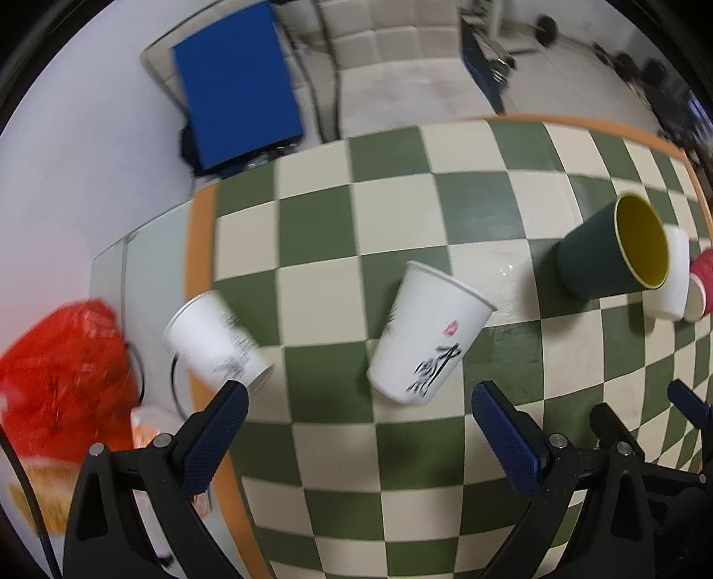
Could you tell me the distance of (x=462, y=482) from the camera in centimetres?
20.0

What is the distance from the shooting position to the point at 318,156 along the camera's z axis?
258 mm

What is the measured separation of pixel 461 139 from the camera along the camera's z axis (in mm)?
233

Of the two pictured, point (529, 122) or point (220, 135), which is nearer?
point (529, 122)

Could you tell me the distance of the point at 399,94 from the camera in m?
0.578

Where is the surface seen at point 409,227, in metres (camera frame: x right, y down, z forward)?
(0.044, -0.064, 0.233)

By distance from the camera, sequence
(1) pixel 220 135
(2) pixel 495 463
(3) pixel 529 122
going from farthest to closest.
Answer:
(1) pixel 220 135
(3) pixel 529 122
(2) pixel 495 463

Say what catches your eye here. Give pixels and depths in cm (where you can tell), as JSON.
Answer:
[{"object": "red plastic bag", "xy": [62, 369]}, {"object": "small white cup", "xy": [216, 340], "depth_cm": 19.6}]

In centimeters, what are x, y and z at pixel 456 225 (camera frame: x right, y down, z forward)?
(8.7, -6.7, 22.6)

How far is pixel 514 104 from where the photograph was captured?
36.59 inches

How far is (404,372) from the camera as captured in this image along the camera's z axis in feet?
0.552

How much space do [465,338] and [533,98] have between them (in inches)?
62.37

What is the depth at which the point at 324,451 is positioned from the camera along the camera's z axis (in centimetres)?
22.5

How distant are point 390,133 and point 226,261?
0.220m

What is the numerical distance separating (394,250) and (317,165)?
124 millimetres

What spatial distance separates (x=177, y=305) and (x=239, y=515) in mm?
271

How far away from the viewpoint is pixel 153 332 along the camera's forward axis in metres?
0.282

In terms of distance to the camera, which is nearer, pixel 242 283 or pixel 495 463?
pixel 495 463
